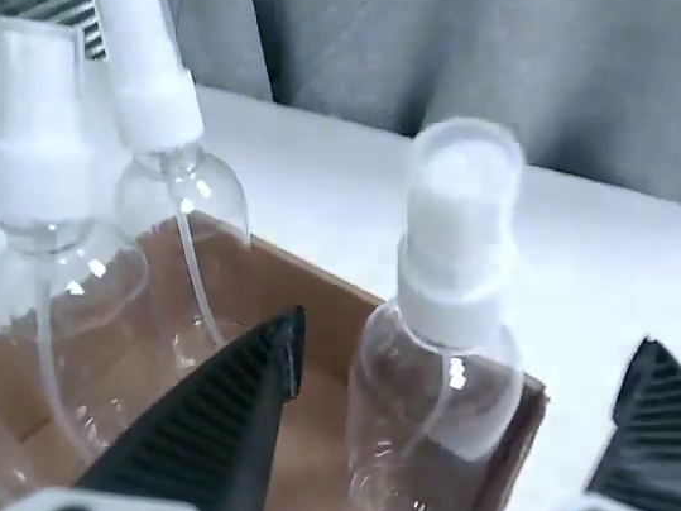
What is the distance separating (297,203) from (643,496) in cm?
26.9

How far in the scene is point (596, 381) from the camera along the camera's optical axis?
248 mm

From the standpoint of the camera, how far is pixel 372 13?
0.33 meters

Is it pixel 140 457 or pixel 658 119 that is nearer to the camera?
pixel 140 457

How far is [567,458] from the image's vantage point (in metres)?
0.22

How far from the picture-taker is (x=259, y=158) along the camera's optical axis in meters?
0.36

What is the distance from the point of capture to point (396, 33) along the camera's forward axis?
1.117 ft

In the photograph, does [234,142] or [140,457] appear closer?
[140,457]

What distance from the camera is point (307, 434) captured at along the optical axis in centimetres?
22.1

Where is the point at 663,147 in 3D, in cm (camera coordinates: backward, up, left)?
(-32.9, 6.2, -18.7)

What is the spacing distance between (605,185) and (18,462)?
1.149 feet

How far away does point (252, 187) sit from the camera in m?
0.34

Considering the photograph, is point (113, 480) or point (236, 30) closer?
point (113, 480)

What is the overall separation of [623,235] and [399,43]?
0.565 feet

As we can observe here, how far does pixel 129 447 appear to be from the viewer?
0.09 meters

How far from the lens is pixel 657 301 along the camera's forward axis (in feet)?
0.95

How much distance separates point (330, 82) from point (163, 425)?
0.32 metres

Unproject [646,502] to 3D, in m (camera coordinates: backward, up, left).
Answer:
(-0.077, -0.034, -0.042)

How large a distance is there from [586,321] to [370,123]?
7.79 inches

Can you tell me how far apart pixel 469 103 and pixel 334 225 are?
118mm

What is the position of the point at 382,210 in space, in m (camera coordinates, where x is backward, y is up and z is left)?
(-0.331, 0.026, -0.024)
